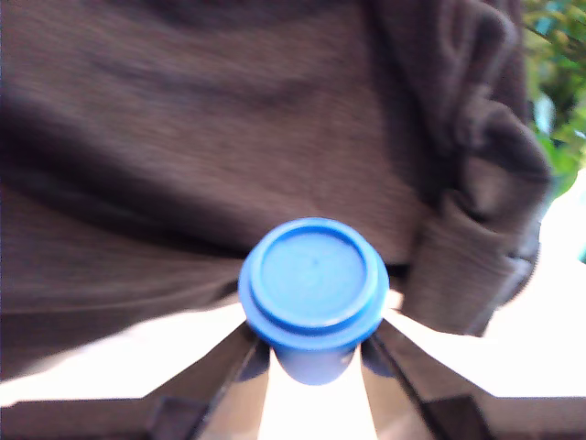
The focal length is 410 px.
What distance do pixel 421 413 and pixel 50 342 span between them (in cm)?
19.5

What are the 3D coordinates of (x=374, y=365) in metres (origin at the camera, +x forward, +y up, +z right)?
(0.104, -0.037, 0.019)

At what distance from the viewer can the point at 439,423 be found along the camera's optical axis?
0.222 feet

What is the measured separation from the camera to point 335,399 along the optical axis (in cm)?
23.4

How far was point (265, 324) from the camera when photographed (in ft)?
0.281

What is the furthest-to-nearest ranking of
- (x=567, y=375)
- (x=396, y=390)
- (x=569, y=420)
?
(x=567, y=375) → (x=396, y=390) → (x=569, y=420)

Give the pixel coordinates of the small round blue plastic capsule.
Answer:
(313,288)

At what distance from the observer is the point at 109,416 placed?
56mm

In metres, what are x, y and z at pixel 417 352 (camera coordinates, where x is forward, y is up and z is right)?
(0.097, -0.031, 0.028)

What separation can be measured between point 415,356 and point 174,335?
187mm

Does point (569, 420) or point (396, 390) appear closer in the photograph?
point (569, 420)

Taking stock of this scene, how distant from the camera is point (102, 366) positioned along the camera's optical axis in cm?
21.8

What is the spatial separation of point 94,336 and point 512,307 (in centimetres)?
32.1

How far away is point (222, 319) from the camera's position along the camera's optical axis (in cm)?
26.9

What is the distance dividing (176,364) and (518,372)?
225 millimetres

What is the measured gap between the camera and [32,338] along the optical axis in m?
0.196

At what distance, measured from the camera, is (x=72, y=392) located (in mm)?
203
